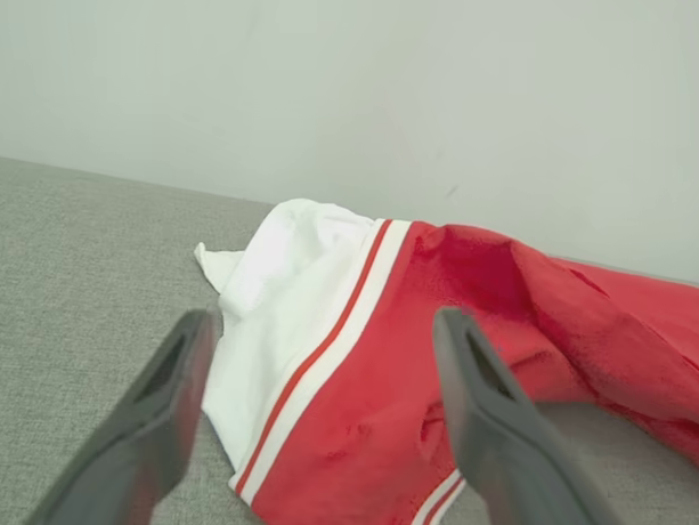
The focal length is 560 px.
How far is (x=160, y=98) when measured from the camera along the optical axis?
1.798 feet

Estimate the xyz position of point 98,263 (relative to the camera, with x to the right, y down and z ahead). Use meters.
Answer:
(-0.138, 0.000, 0.297)

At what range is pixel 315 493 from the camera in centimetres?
18.7

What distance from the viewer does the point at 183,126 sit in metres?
0.564

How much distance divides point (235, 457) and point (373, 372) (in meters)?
0.061

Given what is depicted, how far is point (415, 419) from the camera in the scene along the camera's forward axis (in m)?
0.196

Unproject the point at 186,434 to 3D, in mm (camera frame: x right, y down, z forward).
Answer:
(-26, 27, 85)

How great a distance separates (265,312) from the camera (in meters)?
0.234

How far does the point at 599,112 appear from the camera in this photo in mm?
645

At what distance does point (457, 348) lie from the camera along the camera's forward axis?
93 mm

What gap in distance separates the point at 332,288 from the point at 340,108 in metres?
0.386

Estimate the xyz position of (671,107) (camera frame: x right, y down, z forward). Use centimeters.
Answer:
(36.8, -17.8, 65.9)

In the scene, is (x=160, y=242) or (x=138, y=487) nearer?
(x=138, y=487)

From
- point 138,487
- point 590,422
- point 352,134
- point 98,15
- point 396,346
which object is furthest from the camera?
point 352,134

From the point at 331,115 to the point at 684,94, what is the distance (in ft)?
1.341

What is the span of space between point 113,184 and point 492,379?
38.5 cm

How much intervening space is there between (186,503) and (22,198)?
0.253 m

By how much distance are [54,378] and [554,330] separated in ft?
0.703

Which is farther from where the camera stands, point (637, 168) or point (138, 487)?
point (637, 168)

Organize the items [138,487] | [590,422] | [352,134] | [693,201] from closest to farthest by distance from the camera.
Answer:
[138,487] → [590,422] → [352,134] → [693,201]

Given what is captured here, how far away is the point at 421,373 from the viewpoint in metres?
0.223

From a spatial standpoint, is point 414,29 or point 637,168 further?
point 637,168

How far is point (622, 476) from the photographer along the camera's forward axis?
0.270 metres
